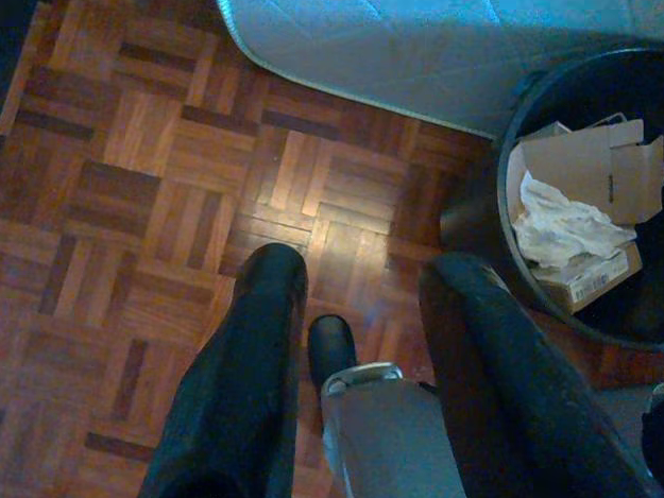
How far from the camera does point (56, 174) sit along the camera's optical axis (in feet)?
2.114

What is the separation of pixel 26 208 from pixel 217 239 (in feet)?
0.950

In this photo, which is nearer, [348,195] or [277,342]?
[277,342]

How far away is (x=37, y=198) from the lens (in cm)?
63.9

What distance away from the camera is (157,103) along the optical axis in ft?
2.146

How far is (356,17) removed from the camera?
457 millimetres

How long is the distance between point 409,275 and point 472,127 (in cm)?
24.2

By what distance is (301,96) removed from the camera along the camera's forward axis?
66.3 centimetres

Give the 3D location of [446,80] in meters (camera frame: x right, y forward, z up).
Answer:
(0.143, 0.532, 0.210)

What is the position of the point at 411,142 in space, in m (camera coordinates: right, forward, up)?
(0.123, 0.664, 0.164)

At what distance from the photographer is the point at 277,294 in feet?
0.250

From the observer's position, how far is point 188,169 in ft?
2.128

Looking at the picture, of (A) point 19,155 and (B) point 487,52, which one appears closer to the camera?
(B) point 487,52

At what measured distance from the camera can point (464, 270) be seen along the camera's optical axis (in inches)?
3.44

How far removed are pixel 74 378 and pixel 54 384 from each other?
0.030m

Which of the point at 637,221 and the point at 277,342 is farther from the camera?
the point at 637,221

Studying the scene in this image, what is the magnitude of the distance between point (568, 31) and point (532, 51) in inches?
1.60

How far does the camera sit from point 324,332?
62.4cm

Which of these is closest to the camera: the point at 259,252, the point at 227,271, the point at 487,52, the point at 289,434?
the point at 289,434

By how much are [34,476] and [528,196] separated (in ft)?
2.481

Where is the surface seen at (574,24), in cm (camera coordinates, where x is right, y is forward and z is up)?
(22.5, 39.5, 20.8)

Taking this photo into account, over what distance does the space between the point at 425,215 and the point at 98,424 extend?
22.28 inches

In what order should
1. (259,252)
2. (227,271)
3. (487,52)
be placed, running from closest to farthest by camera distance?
(259,252) < (487,52) < (227,271)
